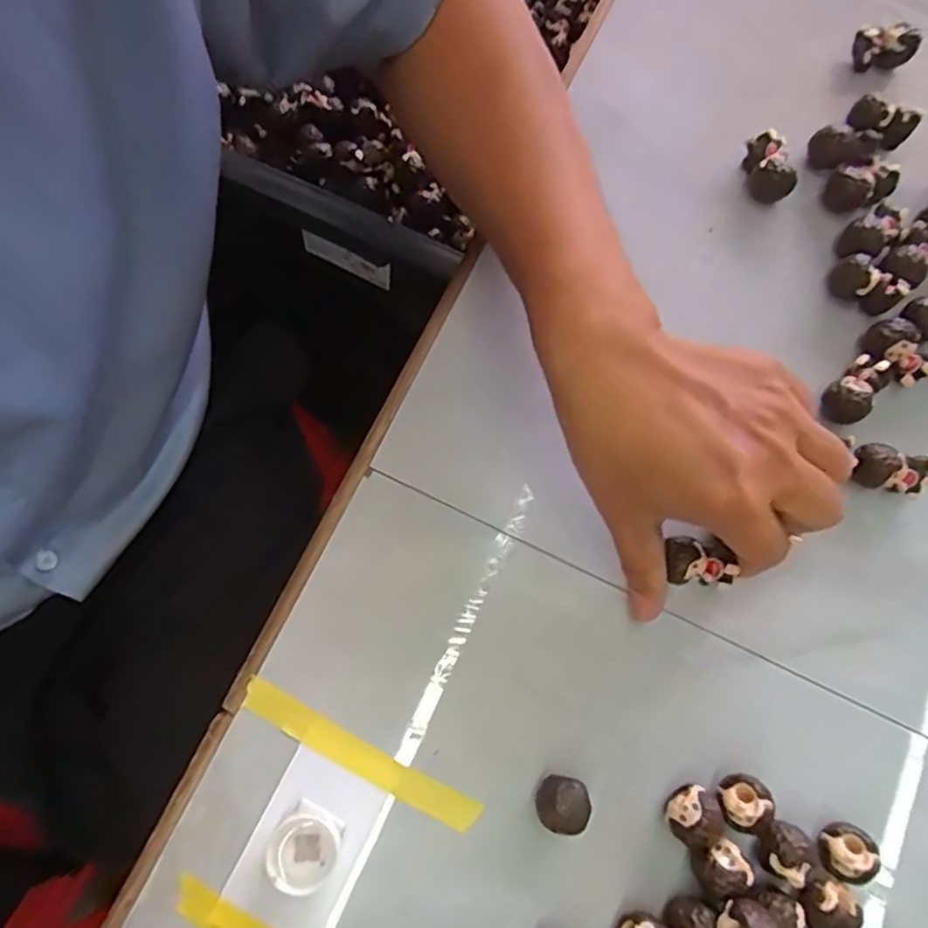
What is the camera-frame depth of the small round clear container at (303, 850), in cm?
29.8
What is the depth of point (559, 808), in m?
0.295
